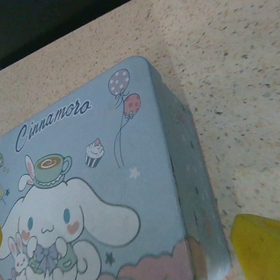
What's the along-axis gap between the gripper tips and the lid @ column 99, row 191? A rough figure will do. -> 3 cm along the approach axis.
